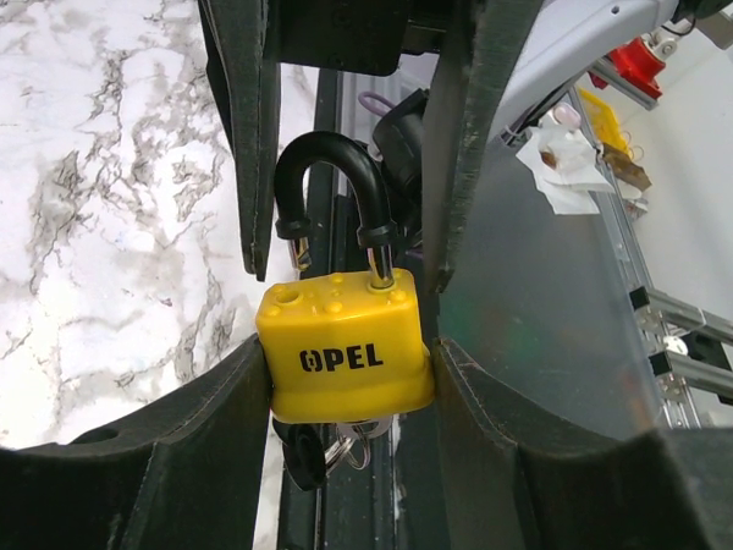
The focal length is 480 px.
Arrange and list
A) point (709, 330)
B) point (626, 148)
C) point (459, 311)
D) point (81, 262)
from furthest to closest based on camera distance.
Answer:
point (626, 148) → point (709, 330) → point (459, 311) → point (81, 262)

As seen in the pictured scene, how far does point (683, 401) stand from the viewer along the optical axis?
67.7cm

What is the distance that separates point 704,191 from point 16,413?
267.3cm

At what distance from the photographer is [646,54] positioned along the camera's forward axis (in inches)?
48.21

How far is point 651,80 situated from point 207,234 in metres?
1.315

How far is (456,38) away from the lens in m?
0.121

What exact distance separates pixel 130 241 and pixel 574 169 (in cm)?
70.0

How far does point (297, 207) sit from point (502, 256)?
54.1cm

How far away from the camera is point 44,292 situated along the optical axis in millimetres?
341

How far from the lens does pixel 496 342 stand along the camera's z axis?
54.3 cm

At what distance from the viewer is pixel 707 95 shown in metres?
2.340

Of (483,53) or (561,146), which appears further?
(561,146)

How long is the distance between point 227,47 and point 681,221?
266.4 cm

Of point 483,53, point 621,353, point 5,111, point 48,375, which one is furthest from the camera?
point 621,353

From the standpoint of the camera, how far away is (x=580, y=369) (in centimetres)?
59.8

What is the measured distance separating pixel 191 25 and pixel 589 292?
628 millimetres

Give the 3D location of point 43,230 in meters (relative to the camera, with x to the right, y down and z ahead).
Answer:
(-0.243, -0.033, 0.362)

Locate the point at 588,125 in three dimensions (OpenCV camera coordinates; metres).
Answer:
(0.468, -0.315, 1.002)

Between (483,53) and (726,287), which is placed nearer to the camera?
(483,53)

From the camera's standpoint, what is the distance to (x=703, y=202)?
219.9 cm

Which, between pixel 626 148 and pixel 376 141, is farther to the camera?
pixel 626 148

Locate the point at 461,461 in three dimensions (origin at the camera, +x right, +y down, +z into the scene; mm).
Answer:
(20, 40, 101)

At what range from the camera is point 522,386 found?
1.739 feet
